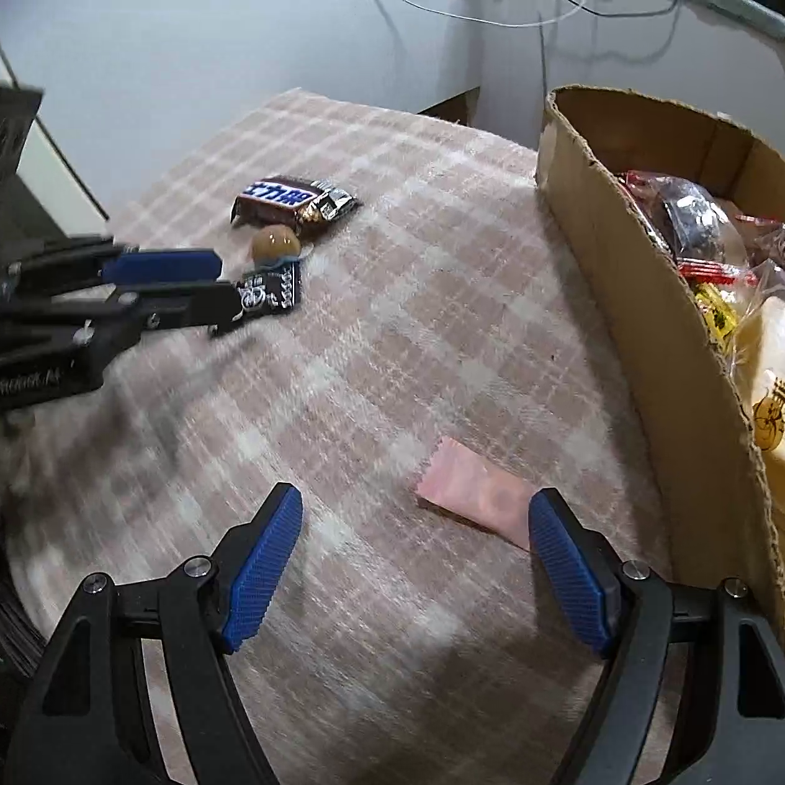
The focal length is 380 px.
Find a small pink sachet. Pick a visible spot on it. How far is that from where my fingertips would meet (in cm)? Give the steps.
Where the fingertips would meet: pixel (414, 497), depth ≈ 12.9 cm
Small pink sachet: pixel (462, 483), depth ≈ 12.5 cm
Forward = object depth - fingertip depth = 12.5 - 12.9 = -0.4 cm
Right of the fingertips ≈ 1.6 cm
Down from the fingertips ≈ -0.6 cm
Total distance = √(forward² + right² + down²) = √((-0.4)² + 1.6² + (-0.6)²) = 1.8 cm
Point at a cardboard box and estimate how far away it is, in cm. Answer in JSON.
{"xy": [607, 233], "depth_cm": 11.1}
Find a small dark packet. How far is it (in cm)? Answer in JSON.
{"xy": [310, 208], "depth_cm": 17.6}
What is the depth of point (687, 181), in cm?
13.1
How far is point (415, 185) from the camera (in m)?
0.193
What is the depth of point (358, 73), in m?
0.360
